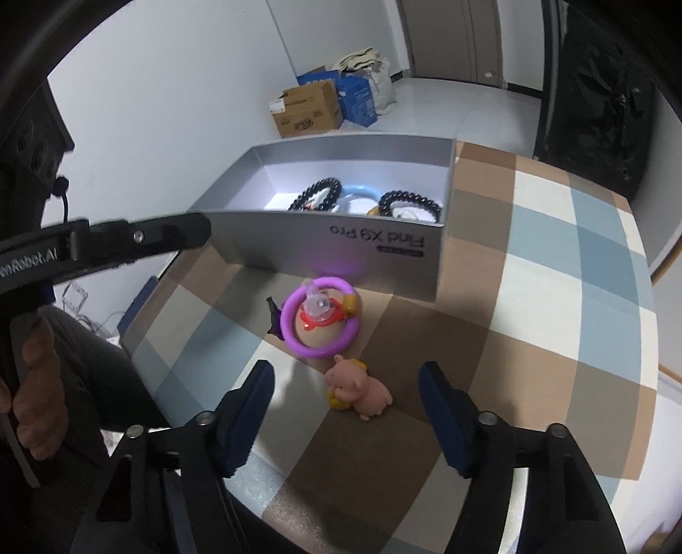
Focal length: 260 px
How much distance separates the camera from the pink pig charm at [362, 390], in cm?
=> The pink pig charm at [362, 390] sits about 11.7 cm away.
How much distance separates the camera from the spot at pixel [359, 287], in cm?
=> The spot at pixel [359, 287] sits about 16.9 cm away.
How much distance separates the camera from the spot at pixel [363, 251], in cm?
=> The spot at pixel [363, 251] sits about 13.6 cm away.
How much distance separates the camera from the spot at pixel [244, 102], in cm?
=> The spot at pixel [244, 102] sits about 82.4 cm away.
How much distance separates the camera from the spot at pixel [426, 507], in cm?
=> The spot at pixel [426, 507] sits about 9.3 cm away.
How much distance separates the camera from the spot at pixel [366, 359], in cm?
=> The spot at pixel [366, 359] sits about 14.5 cm away.
